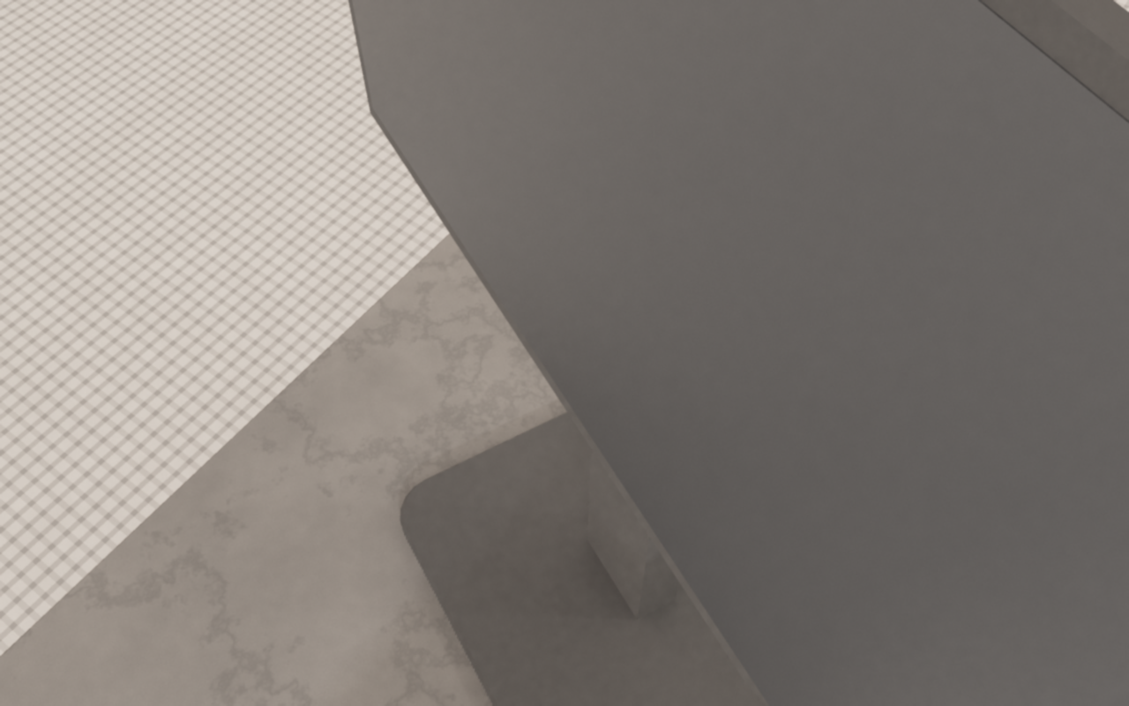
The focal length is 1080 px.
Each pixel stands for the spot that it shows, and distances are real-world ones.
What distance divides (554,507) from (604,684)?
108mm

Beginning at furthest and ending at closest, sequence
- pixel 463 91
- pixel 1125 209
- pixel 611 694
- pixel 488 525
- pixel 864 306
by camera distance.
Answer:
pixel 488 525
pixel 611 694
pixel 463 91
pixel 864 306
pixel 1125 209

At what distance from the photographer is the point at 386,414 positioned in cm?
68.6

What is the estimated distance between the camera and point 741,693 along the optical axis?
0.575 meters

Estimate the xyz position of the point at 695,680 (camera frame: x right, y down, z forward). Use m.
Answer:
(0.070, 0.175, 0.578)

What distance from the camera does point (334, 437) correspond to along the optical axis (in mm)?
676

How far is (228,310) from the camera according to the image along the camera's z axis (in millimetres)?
1521

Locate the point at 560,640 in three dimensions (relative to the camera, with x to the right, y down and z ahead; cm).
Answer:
(-0.2, 15.7, 59.1)

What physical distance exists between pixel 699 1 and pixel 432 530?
1.410 feet

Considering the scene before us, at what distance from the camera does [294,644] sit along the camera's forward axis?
60.0 cm

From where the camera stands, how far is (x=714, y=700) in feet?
1.878

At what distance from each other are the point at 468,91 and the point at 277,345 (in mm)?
1104

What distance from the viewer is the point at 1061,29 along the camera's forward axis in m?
0.167

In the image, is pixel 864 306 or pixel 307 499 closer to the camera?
pixel 864 306

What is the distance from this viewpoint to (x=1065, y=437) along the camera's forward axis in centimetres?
20.4

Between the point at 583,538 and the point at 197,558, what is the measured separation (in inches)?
8.84

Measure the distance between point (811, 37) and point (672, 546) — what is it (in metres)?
0.271

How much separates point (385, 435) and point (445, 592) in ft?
0.384

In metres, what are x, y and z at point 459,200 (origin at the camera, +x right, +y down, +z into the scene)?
(-0.051, -0.074, 0.529)

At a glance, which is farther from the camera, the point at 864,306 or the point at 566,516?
the point at 566,516

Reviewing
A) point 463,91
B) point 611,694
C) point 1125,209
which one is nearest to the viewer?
point 1125,209

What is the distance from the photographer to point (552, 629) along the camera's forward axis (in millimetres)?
595
